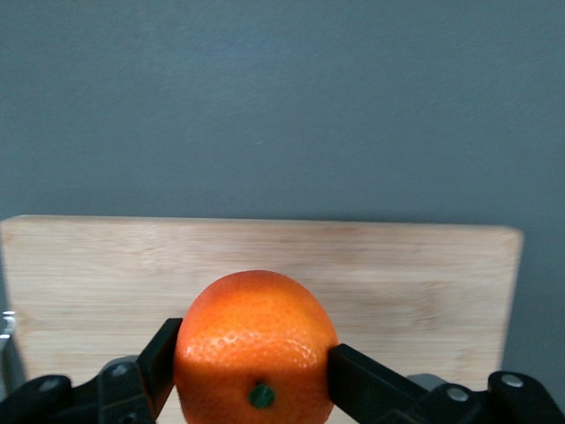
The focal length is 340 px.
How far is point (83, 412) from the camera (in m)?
0.101
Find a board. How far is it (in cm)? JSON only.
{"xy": [417, 295], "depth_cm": 22.6}
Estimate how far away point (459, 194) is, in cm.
22.7
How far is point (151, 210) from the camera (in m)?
0.222
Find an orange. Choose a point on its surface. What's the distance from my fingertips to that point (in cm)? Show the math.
Where the fingertips would meet: pixel (263, 345), depth ≈ 16.4 cm
Orange: pixel (256, 339), depth ≈ 12.5 cm
Ahead = object depth − fingertip depth = 12.5 − 16.4 = -3.9 cm
Right of the fingertips ≈ 0.0 cm
Down from the fingertips ≈ -1.7 cm
Total distance = √(ahead² + right² + down²) = √((-3.9)² + 0.0² + (-1.7)²) = 4.3 cm
